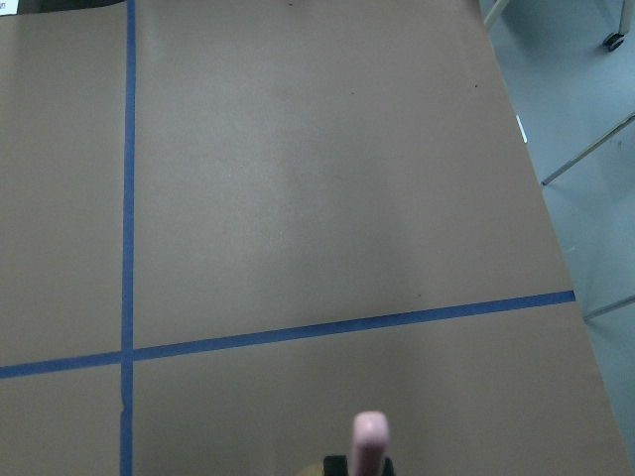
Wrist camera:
Q: Give me the range from the camera to the point at (438, 313). No need to be exact.
A: ~408 millimeters
Q: Measure the straight-line distance from the point at (232, 106) to the point at (378, 313). No need to be exact.
A: ~260 millimeters
Q: How far back from the lens is the point at (469, 219)? No need to be exact.
A: ~440 millimeters
Q: What's the camera's distance to the point at (378, 313)? No need to be exact.
A: ~408 millimeters
Q: Work out how far the point at (110, 230) is from the camera's viewpoint. No need to be exact.
A: ~431 millimeters
Q: I'd like the distance from the camera to the point at (232, 106). No need to be exact.
A: ~480 millimeters
